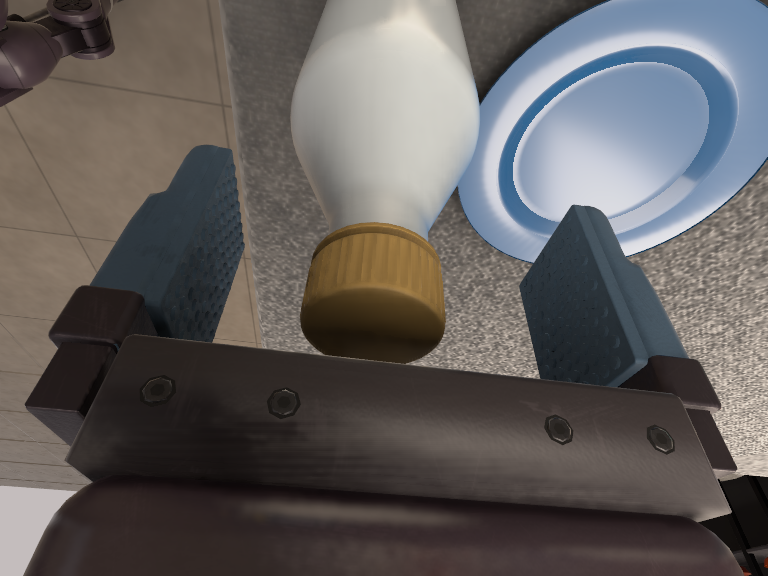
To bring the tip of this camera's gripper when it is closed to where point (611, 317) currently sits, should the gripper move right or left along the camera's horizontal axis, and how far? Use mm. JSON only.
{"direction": "right", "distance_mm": 49}

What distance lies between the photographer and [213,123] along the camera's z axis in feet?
3.859

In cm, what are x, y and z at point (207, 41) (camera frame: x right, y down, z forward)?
(-42.7, -59.6, 101.4)

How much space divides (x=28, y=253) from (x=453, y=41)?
202.0cm

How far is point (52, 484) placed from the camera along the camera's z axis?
4.172 m

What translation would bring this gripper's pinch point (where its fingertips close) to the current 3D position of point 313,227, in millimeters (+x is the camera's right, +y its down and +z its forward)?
(-75, -42, 290)

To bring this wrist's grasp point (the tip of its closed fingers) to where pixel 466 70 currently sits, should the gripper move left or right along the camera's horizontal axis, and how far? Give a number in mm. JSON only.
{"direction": "right", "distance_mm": 23}

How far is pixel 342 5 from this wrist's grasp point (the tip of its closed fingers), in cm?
9.1

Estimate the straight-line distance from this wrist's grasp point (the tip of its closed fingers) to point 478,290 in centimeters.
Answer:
37.1

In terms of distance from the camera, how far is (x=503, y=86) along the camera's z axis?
0.293 metres

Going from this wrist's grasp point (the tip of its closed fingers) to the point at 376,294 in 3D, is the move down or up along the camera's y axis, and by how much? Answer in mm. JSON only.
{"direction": "down", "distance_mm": 20}

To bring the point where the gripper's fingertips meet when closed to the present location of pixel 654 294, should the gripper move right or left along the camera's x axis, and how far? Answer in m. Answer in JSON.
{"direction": "right", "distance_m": 0.061}

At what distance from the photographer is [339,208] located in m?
0.112

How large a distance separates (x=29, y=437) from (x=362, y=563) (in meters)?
4.247

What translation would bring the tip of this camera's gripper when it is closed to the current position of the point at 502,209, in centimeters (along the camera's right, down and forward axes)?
(10.2, -5.2, 24.7)

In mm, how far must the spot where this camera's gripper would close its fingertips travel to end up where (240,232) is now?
49

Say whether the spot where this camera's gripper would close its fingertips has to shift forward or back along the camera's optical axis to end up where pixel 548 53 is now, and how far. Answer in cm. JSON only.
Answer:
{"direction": "forward", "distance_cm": 14.6}

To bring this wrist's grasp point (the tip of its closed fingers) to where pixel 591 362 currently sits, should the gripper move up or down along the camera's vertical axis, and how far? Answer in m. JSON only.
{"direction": "down", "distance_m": 0.037}

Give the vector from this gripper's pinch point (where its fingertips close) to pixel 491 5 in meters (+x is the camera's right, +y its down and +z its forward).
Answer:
(0.065, -0.163, 0.140)

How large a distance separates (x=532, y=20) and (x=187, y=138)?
117.9 centimetres
